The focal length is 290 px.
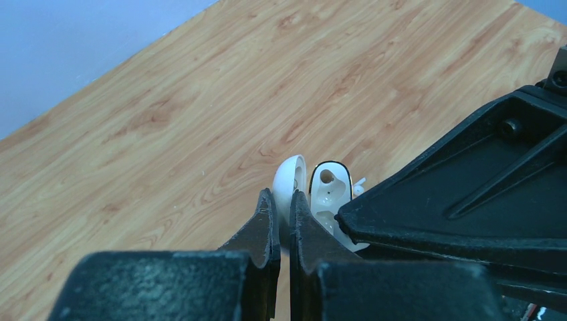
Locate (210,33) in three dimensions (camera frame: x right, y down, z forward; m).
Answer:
(-0.156, -0.259, 0.572)

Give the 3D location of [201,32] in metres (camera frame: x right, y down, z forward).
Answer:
(-0.174, -0.261, 0.574)

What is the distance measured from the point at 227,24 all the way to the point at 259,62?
123 mm

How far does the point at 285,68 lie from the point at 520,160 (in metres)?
0.47

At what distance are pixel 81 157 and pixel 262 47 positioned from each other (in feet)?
1.21

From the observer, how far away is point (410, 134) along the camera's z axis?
0.46 metres

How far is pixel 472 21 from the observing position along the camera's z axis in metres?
0.56

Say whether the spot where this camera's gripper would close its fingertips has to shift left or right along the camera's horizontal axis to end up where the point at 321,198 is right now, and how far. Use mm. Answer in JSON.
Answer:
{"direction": "right", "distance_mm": 19}

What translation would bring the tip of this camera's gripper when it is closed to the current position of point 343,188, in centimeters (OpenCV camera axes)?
(3.0, -0.4, 0.5)

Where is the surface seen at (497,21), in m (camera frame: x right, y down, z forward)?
(0.407, -0.276, 0.558)

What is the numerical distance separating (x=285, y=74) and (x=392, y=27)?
23.7 cm

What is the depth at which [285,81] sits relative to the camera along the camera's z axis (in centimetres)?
51.6

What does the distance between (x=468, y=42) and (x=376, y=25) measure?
0.17m

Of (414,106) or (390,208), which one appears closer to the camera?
(390,208)

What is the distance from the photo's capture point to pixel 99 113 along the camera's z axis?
0.50 meters

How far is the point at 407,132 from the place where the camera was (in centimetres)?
46.5

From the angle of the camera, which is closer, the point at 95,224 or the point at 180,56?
the point at 95,224

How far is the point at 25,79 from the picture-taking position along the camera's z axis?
459 mm

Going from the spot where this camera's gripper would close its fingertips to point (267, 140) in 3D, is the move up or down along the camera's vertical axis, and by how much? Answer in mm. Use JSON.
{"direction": "up", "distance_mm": 55}

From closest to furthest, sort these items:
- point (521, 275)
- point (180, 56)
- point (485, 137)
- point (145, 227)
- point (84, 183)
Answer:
point (521, 275) → point (485, 137) → point (145, 227) → point (84, 183) → point (180, 56)

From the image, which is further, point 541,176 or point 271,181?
point 271,181

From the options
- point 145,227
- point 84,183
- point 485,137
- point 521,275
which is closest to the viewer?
point 521,275

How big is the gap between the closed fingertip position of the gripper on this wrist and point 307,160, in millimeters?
305

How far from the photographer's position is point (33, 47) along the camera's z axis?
439 millimetres

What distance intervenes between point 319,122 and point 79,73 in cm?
43.5

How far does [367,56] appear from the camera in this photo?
53.3cm

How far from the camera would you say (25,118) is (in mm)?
494
